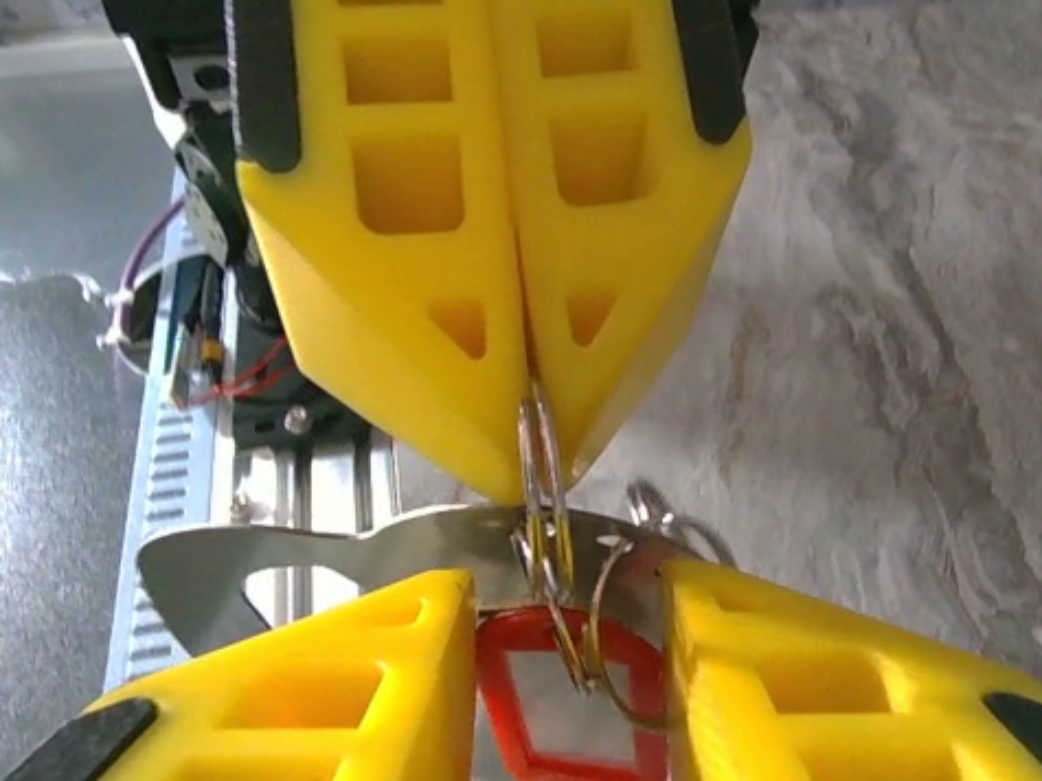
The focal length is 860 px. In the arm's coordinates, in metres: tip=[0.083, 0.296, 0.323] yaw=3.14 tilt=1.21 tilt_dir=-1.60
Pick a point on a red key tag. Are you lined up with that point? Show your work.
Red key tag: at (573, 775)
Where the gripper would land if lowered straight down: (569, 606)
Gap right in the image ~ 0.002 m
Gap up in the image ~ -0.009 m
Image right, in the arm's axes = (cos(yaw), sin(yaw)) = (cos(3.14), sin(3.14)) = (-1.000, 0.002)
Image up, in the arm's axes = (-sin(yaw), cos(yaw)) = (-0.002, -1.000)
Move = gap right * image right + gap up * image up = 0.002 * (-1.000, 0.002) + (-0.009) * (-0.002, -1.000) = (-0.002, 0.009) m
New position = tip + move = (0.083, 0.296) + (-0.002, 0.009) = (0.081, 0.305) m
Length of the move = sqrt((-0.002)**2 + 0.009**2) = 0.009 m
Lined up (within 0.02 m)? 0.009 < 0.02, so yes
